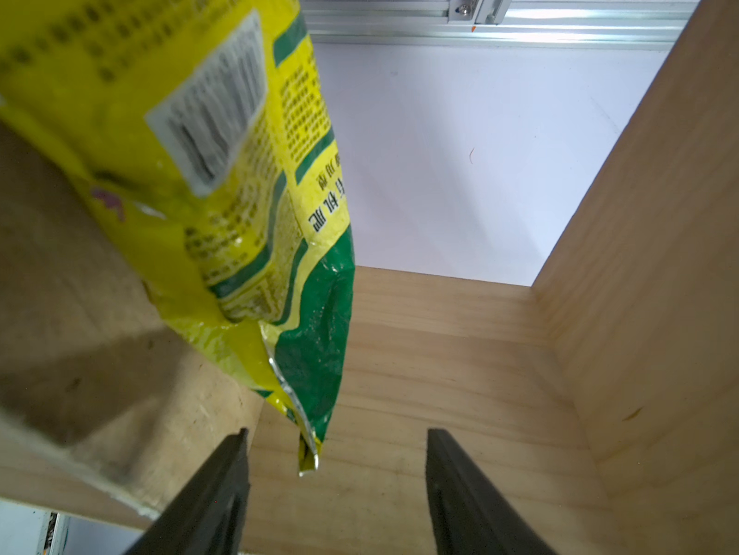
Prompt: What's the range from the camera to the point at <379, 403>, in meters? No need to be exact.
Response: The camera is 0.21 meters from the point at <379, 403>.

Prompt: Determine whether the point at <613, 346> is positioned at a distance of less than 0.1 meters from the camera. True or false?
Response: false

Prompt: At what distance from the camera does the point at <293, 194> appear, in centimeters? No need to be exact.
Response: Approximately 10 centimeters.

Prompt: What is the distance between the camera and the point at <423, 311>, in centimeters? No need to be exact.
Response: Maybe 26 centimeters.

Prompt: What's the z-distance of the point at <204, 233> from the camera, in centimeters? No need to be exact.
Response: Depth: 6 centimeters.

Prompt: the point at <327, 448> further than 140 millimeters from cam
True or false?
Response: true

